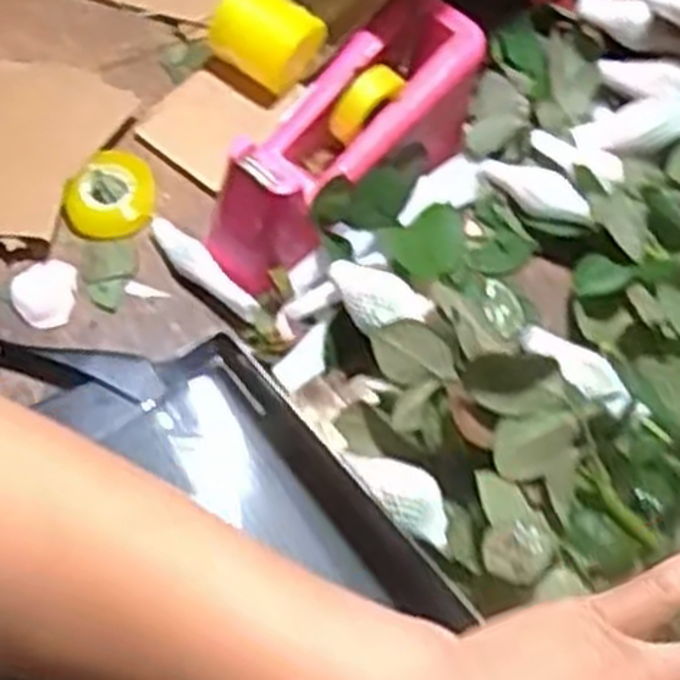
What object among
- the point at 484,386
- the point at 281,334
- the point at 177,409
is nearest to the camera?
the point at 177,409

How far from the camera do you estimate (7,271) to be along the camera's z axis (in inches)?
24.81

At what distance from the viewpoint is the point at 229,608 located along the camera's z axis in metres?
0.34

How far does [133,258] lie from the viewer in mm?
647

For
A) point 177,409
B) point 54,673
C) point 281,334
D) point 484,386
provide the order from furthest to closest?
1. point 281,334
2. point 484,386
3. point 177,409
4. point 54,673

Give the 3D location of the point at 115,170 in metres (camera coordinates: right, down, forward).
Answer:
(-0.146, -0.110, 0.659)

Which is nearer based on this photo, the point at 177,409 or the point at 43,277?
the point at 177,409

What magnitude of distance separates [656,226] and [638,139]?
0.06 m

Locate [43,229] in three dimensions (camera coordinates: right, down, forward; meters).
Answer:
(-0.186, -0.069, 0.636)

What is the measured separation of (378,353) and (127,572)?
0.24 meters

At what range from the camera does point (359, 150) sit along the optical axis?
0.62 meters

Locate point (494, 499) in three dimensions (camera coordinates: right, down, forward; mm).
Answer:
(74, 75, 524)

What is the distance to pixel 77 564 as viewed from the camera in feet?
1.07

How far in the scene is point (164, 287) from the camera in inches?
25.38

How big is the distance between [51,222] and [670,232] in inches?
15.10

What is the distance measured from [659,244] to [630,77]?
0.384ft

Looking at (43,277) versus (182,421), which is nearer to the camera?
(182,421)

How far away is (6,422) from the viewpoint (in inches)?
13.22

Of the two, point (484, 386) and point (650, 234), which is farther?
point (650, 234)

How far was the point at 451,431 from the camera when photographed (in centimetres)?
56.4

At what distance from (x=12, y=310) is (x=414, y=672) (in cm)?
37.4

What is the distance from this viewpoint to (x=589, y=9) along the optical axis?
69.9cm

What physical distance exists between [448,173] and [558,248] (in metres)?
0.09
